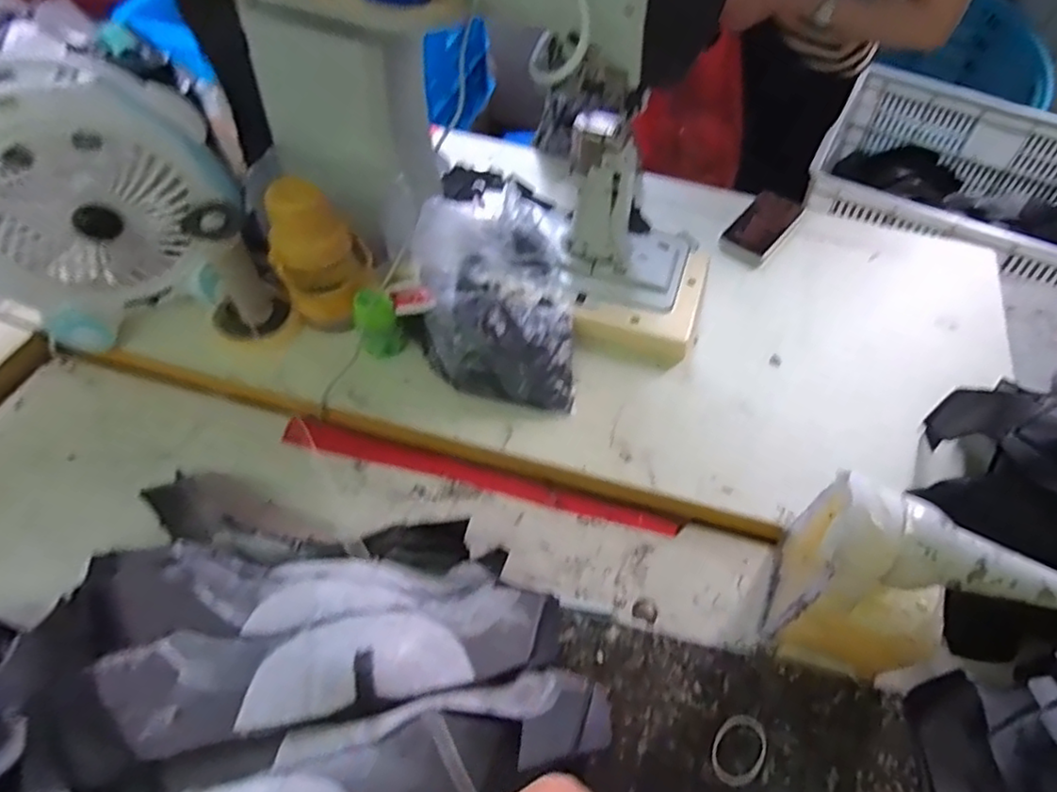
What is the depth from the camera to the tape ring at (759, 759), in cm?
53.9
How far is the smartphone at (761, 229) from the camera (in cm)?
93.4
